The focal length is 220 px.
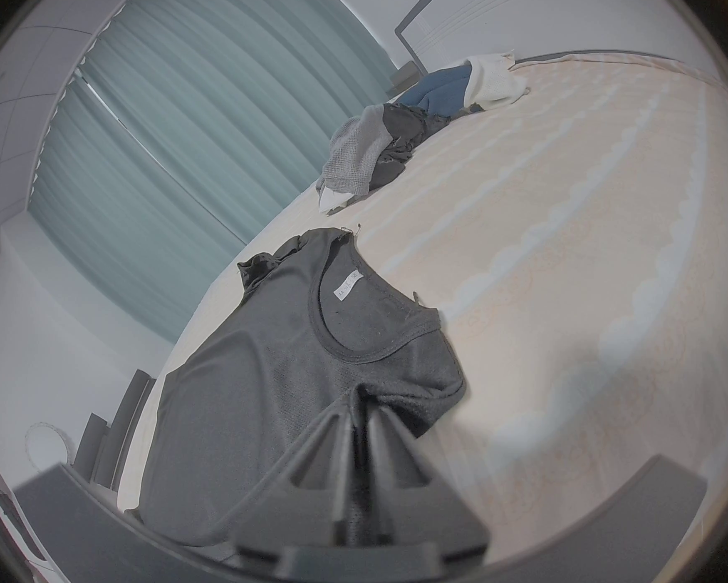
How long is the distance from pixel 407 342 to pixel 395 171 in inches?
12.06

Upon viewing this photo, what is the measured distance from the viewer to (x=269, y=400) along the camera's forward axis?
15.5 cm

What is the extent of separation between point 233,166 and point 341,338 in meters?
1.67

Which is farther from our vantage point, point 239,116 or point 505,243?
point 239,116

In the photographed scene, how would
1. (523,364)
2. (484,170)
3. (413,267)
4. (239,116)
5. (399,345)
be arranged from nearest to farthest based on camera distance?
(523,364), (399,345), (413,267), (484,170), (239,116)

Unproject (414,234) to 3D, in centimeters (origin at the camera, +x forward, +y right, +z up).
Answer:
(19.4, 4.7, 5.2)

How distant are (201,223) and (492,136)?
1900 mm

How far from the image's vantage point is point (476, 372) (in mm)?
91

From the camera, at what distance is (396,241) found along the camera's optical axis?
0.21 m

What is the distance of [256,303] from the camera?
0.33 metres

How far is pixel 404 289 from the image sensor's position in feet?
0.52

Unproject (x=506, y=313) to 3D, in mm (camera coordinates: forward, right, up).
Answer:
(99, 73, -11)

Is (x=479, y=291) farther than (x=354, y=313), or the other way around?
(x=354, y=313)

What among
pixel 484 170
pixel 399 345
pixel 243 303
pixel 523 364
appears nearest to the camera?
pixel 523 364

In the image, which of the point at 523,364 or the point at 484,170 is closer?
the point at 523,364

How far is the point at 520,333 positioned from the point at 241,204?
1.77 m

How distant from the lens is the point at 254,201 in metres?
1.41

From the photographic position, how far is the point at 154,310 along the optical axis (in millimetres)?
1734

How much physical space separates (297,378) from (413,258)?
0.441ft

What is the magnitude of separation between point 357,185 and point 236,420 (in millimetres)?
345

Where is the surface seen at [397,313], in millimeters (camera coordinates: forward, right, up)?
(147, 23, -15)

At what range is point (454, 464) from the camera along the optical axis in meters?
0.07

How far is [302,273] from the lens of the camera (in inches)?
11.08
